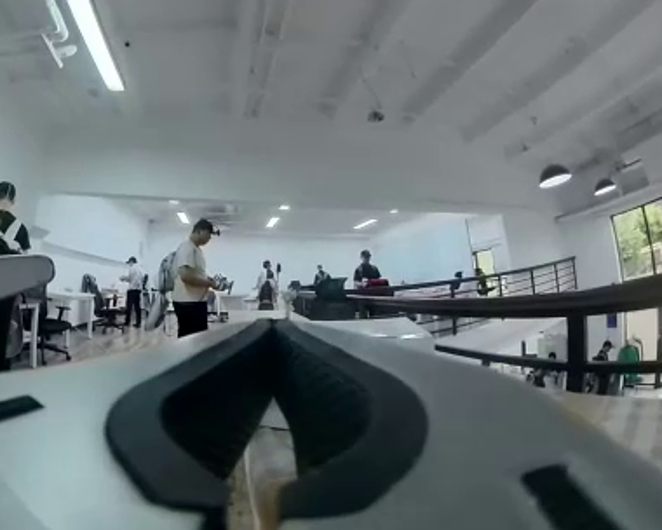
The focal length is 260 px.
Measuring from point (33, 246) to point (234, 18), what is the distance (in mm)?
3915

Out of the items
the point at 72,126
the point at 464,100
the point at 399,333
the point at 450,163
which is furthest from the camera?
the point at 450,163

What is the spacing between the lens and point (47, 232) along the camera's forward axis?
233.5 centimetres

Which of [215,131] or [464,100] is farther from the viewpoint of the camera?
[464,100]

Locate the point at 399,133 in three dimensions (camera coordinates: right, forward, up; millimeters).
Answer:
(1246, 4100, 2143)

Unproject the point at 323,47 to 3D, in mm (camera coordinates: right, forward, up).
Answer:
(21, 2315, 2392)

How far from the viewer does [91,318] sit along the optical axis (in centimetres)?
361.9

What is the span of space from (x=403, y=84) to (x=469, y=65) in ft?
3.097

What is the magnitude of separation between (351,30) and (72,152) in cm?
398.9

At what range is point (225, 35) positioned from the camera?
1812 mm

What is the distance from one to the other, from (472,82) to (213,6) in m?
3.645

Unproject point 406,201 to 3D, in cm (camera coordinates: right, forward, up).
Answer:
(121.5, 409.6, 95.5)

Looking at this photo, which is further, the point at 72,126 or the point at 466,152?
the point at 466,152

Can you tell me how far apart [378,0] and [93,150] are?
4013 millimetres

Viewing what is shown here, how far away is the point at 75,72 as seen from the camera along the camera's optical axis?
1542mm

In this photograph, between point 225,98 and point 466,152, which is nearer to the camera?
point 225,98

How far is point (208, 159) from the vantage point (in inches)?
118.30

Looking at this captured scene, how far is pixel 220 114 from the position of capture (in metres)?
3.045

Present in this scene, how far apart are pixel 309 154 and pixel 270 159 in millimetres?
580

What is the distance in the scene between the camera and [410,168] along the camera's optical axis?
4.151 metres

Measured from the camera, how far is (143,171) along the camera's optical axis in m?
2.682

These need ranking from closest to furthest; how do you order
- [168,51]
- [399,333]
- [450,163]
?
[399,333] < [168,51] < [450,163]

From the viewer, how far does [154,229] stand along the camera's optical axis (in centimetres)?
515.0
